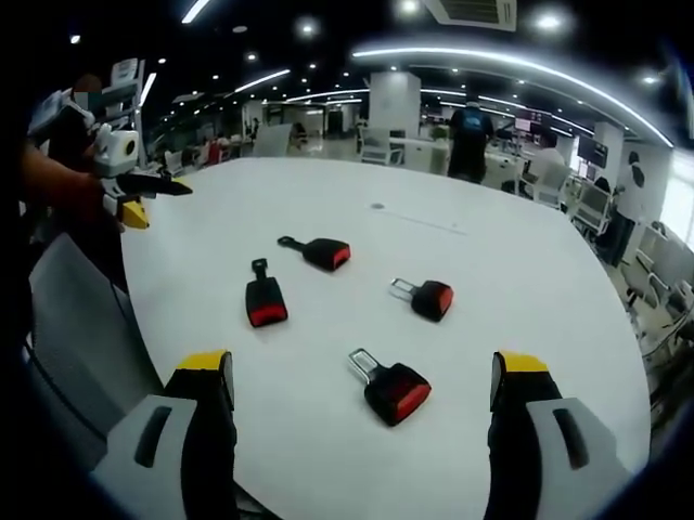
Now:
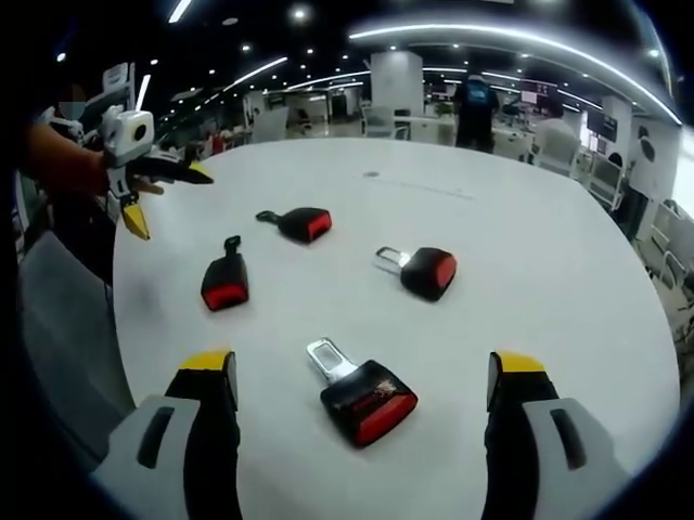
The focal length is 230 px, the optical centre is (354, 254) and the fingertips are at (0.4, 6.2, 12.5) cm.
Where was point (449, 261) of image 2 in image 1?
[448, 292]
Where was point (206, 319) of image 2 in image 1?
[250, 334]
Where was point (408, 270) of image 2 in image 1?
[417, 298]
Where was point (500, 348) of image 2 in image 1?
[503, 349]
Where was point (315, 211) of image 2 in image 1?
[336, 244]
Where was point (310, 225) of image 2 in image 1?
[335, 257]
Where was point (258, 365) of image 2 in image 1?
[306, 371]
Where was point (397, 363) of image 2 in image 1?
[415, 365]
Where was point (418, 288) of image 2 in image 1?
[424, 312]
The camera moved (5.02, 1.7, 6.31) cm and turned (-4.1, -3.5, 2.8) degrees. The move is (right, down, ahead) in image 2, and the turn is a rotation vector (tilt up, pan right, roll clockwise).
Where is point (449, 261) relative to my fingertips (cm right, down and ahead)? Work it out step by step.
In image 1: (448, 292)
Lens distortion: too large to triangulate
Estimated depth ≈ 21.9 cm
Right of the camera ≈ 9.7 cm
Down from the camera ≈ 0.7 cm
Offset = (right, down, depth) - fingertips = (9.7, 0.7, 21.9) - (0.4, 6.2, 12.5) = (9.3, -5.5, 9.4) cm
Between the fingers? no
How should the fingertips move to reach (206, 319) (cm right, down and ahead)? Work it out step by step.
In image 1: (250, 334)
Lens distortion: too large to triangulate
Estimated depth ≈ 20.7 cm
Right of the camera ≈ -16.2 cm
Down from the camera ≈ 7.1 cm
Offset = (right, down, depth) - fingertips = (-16.2, 7.1, 20.7) - (0.4, 6.2, 12.5) = (-16.6, 0.9, 8.2) cm
Between the fingers? no
